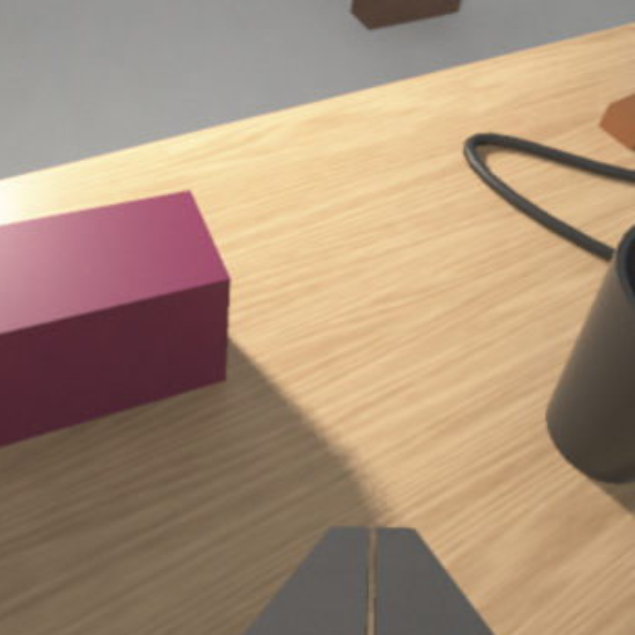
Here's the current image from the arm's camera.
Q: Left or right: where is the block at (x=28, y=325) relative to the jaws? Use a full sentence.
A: From the hand's current position, the block at (x=28, y=325) is to the left.
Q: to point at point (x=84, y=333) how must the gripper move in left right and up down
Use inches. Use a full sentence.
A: Lining up the fingers on point (x=84, y=333) means moving them 3.4 inches left and 0.1 inches up.
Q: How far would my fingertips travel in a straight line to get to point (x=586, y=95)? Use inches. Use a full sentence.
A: Distance from the claw tips to point (x=586, y=95) is estimated at 15.7 inches.
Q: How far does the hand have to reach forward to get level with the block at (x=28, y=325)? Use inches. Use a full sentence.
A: To be level with the block at (x=28, y=325), the gripper must still advance 4.3 inches.
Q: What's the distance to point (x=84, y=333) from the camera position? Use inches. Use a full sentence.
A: Point (x=84, y=333) is at a depth of 8.6 inches.
